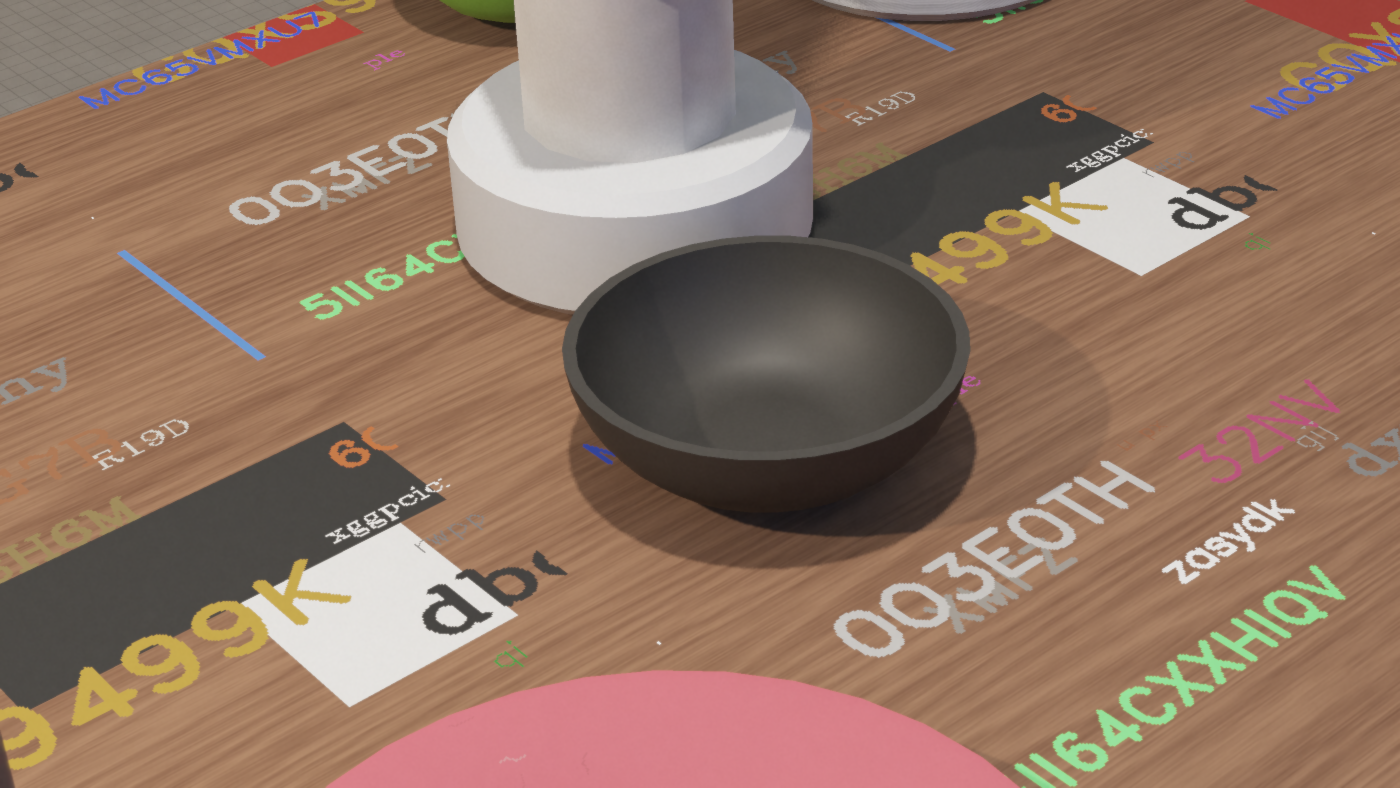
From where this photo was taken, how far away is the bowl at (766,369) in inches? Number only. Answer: 22.4
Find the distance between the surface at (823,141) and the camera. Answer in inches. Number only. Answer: 26.4
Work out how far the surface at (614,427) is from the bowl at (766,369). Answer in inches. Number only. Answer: 2.7
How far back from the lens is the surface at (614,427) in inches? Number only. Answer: 20.1
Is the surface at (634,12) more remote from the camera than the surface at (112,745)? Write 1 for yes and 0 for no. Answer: 1
